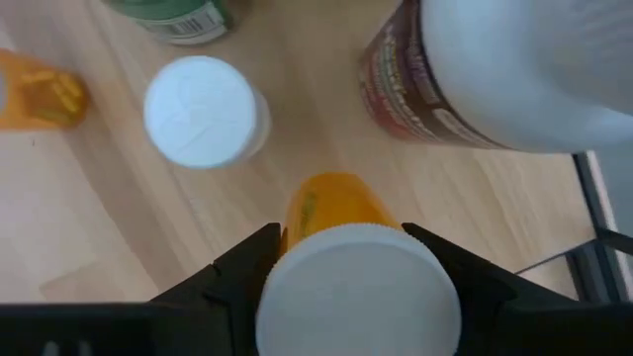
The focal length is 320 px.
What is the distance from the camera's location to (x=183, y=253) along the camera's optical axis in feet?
0.70

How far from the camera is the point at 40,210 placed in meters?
0.21

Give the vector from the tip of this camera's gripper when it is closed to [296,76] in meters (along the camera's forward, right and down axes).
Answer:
(0.074, -0.020, -0.078)

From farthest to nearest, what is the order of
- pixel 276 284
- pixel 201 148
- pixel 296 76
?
pixel 296 76 → pixel 201 148 → pixel 276 284

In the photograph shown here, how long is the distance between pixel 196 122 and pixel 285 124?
9.4 centimetres

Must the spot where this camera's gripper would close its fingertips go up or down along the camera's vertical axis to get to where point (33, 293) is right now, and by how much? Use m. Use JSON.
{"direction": "down", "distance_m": 0.057}

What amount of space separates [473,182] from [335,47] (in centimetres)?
11.2

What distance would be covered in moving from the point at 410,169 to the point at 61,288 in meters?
0.24

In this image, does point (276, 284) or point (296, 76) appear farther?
point (296, 76)

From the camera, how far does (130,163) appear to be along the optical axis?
205 mm

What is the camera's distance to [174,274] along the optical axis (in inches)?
8.49

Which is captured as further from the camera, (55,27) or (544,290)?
(55,27)

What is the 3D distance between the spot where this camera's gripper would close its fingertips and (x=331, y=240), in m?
0.05

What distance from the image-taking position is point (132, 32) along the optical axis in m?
0.20

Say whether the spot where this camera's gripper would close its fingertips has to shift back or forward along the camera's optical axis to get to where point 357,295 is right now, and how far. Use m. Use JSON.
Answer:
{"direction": "back", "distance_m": 0.046}

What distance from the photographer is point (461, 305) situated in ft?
0.23

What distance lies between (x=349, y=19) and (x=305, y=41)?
0.093ft

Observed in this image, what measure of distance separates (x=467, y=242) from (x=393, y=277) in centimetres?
15.0

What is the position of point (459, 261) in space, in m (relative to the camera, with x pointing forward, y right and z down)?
(0.075, 0.035, 0.019)

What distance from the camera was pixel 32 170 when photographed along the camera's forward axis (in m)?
0.20

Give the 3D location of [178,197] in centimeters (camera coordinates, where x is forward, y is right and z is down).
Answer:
(21.0, -8.9, 1.1)

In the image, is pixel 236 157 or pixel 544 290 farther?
pixel 236 157

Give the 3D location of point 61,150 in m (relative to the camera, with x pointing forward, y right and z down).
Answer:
(0.202, -0.160, -0.019)

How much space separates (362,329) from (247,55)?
0.16 meters

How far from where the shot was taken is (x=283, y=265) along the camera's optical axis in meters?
0.06

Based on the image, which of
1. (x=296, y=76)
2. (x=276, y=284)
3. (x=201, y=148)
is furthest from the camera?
(x=296, y=76)

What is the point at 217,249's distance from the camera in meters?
0.21
